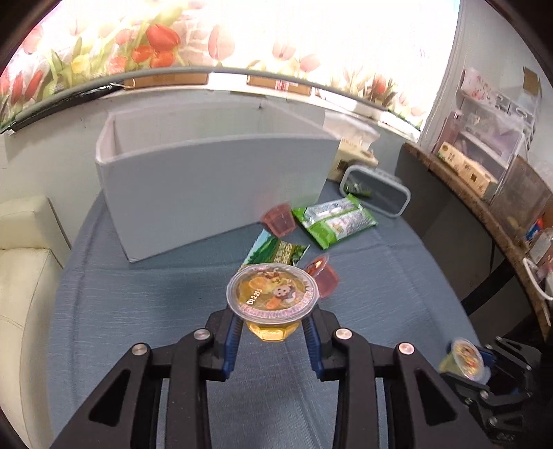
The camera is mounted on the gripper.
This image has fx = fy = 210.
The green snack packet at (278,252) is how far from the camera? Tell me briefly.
Depth: 21.2 centimeters.
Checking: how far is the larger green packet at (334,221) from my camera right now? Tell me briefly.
It's roughly 29.3 centimeters from the lens.
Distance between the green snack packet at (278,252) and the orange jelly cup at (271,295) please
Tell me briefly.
The distance is about 11.1 centimeters.
